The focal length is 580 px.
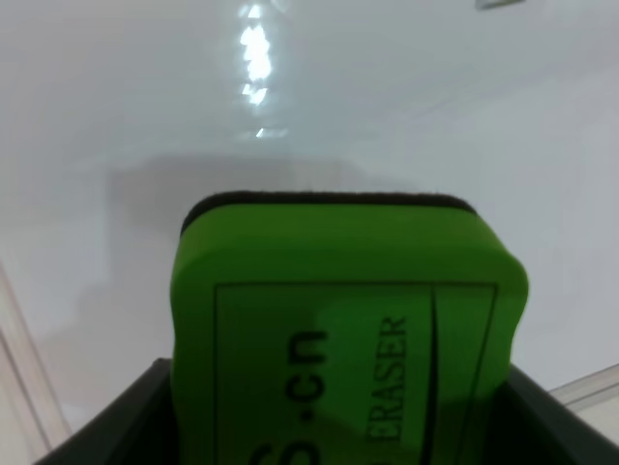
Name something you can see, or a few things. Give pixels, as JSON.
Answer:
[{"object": "eraser", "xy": [348, 330]}]

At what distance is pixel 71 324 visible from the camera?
25.2 centimetres

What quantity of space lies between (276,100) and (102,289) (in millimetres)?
108

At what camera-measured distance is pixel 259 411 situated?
0.311ft

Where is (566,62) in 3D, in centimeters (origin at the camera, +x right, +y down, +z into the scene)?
(11.0, -7.6, 25.9)

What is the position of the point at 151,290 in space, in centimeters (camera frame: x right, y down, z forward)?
(-7.1, 2.3, 25.5)

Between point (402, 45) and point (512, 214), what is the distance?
0.310 ft

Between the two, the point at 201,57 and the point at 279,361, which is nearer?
the point at 279,361

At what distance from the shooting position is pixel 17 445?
0.871 feet

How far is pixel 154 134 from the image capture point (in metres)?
0.24

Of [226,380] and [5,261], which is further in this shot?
[5,261]

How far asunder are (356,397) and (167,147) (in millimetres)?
170

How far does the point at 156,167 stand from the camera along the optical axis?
24.1 cm

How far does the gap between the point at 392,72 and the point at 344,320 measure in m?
0.18

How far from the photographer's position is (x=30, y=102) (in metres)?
0.23

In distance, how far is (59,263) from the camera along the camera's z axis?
9.65 inches

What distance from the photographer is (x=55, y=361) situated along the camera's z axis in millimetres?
256

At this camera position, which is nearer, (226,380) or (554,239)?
(226,380)
